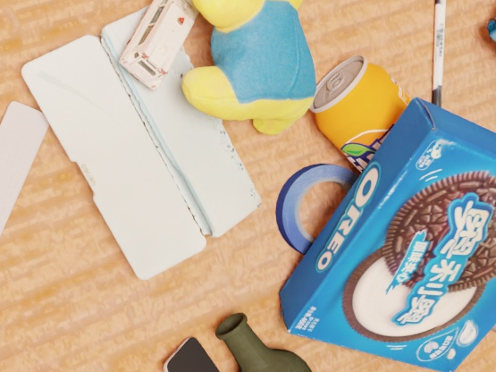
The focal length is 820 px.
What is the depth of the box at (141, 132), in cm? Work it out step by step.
Edge pixels: (80, 36), (203, 248)
Physical span ≈ 20.1 cm
Span in pixels = √((203 − 80)² + (248 − 36)²) = 245 px
Depth = focal length × physical span ÷ span in pixels = 820 × 20.1 ÷ 245 = 67.3 cm
